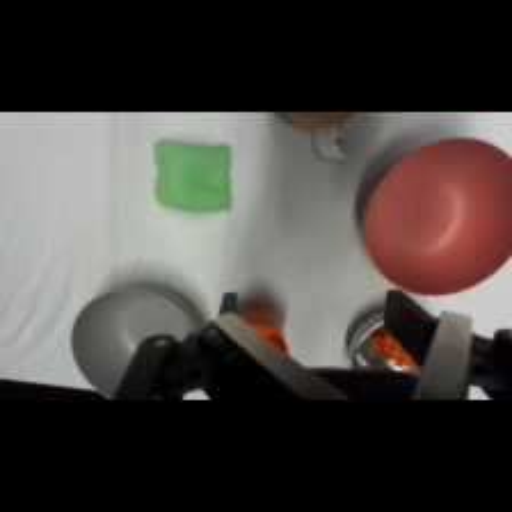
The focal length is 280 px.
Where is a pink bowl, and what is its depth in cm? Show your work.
Position in the image: (440, 222)
Endpoints: (437, 142), (437, 293)
Size in the image = 293 - 142 = 151 px
Actual size: about 17.2 cm
Depth = focal length * actual size / size in the image = 280 * 17.2 / 151 = 31.9 cm
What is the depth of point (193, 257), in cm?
38.4
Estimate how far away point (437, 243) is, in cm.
36.1
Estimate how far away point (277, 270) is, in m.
0.39
